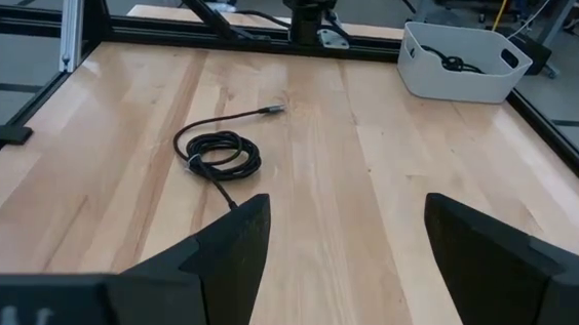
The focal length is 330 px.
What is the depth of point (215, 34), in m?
0.597
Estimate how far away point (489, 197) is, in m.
0.397
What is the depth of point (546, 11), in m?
2.910
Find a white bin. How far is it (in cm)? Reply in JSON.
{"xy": [478, 45], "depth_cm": 61.5}
